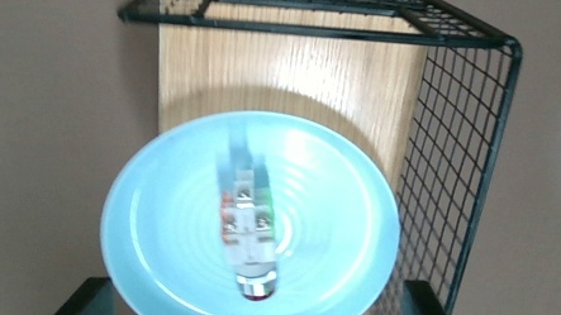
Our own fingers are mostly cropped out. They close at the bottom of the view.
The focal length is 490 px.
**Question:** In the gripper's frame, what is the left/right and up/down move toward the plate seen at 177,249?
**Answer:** The sideways and vertical offset from the gripper's axis to the plate seen at 177,249 is 6.4 cm to the left and 3.7 cm down.

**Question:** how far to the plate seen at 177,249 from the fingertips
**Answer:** The straight-line distance between the gripper tips and the plate seen at 177,249 is 17.6 cm.

